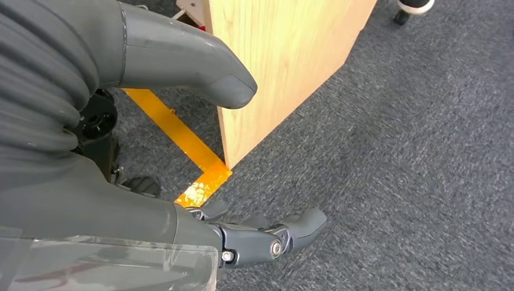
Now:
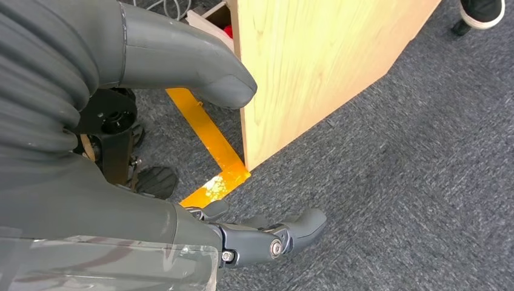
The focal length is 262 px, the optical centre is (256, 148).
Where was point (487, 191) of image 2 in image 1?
[445, 157]
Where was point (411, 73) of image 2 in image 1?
[365, 61]
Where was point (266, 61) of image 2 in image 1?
[237, 51]
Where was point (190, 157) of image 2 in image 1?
[169, 163]
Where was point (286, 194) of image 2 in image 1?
[269, 186]
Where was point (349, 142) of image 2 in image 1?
[320, 129]
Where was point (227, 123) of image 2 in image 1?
[202, 126]
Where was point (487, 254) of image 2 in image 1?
[454, 211]
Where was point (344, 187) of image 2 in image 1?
[322, 171]
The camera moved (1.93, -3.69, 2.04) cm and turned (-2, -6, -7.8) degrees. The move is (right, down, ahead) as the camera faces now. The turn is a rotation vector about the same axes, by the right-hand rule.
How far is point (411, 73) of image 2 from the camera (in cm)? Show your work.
Same point in image 1: (365, 61)
Lens distortion: small
Without the rotation = (365, 61) rotated by (2, 6, 7.8) degrees = (413, 64)
Shift in y = 64 - 73 = -9 px, too small to triangulate
Depth ≈ 90.7 cm
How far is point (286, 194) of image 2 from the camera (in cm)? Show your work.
Same point in image 1: (269, 186)
Lens distortion: small
Without the rotation = (269, 186) rotated by (2, 6, 7.8) degrees = (292, 180)
Shift in y = 180 - 194 = -14 px
Pixels from centre = 180 - 148 = 32 px
Depth = (focal length × move down - pixels from centre × move ahead) / shift = (262 × (-3.69) - 32 × 2.04) / (-14) = (-966.78 - 65.28) / (-14) = -1032.06 / (-14) = 73.7 cm
